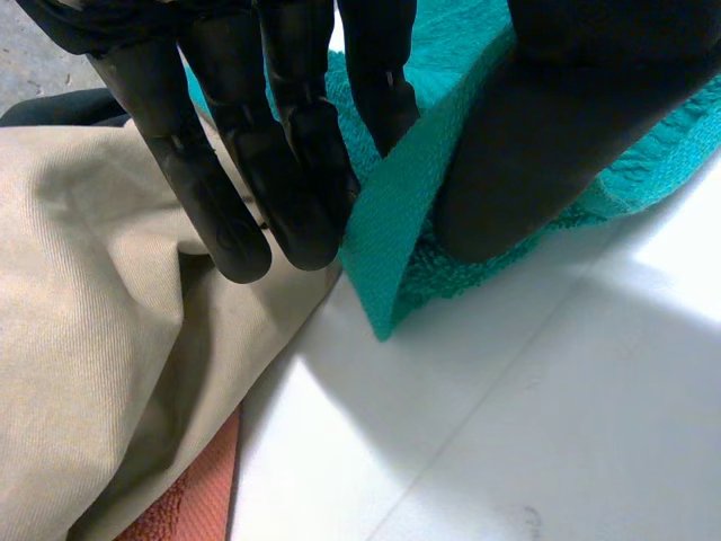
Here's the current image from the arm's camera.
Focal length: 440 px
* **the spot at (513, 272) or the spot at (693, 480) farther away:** the spot at (513, 272)
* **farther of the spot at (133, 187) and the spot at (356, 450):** the spot at (133, 187)
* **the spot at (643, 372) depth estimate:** 9.8 centimeters
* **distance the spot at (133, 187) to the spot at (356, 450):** 11.6 centimeters
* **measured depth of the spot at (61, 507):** 10.5 centimeters
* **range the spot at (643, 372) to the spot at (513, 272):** 4.5 centimeters
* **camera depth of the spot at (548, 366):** 11.1 centimeters
